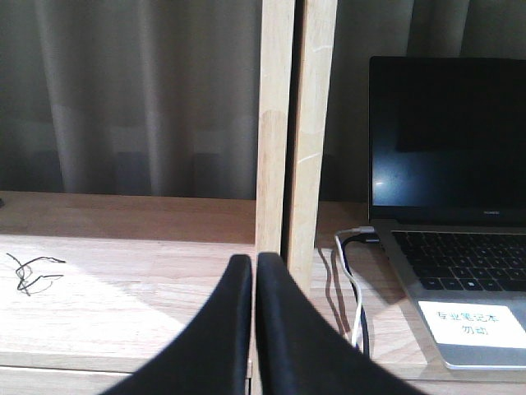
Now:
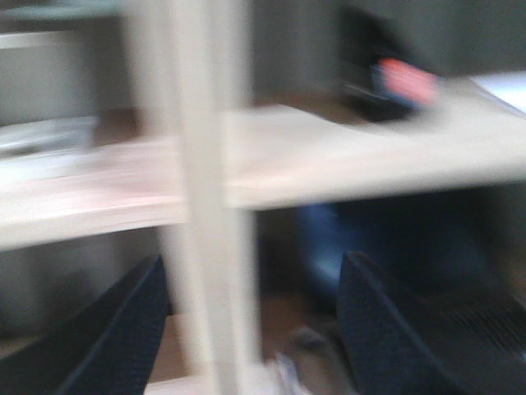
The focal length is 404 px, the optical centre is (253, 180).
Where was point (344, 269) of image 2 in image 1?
on the gripper
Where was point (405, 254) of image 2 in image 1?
[513, 191]
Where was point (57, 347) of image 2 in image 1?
on the gripper
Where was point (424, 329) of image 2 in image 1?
on the gripper
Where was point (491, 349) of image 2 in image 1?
on the gripper
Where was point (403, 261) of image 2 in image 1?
[508, 197]
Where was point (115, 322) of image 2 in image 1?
on the gripper
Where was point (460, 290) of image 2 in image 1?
out of view
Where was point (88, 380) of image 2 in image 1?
on the gripper
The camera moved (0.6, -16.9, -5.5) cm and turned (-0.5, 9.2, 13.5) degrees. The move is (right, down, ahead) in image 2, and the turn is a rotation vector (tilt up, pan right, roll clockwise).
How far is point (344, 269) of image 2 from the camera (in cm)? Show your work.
In image 1: it moves with the camera, so can't triangulate
Estimated depth ≈ 11.4 cm
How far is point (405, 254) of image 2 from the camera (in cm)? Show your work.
In image 1: (513, 191)
Lens distortion: small
Corrected for the turn = (513, 191) rotated by (0.5, -9.2, -13.5) degrees = (425, 138)
Disparity in y = 138 - 254 = -116 px
Pixels from centre = 138 - 180 = -42 px
Depth = (focal length * move down - pixels from centre * move ahead) / disparity = (404 * (-16.9) - (-42) * (-5.5)) / (-116) = (-6827.6 - 231) / (-116) = -7058.6 / (-116) = 60.9 cm
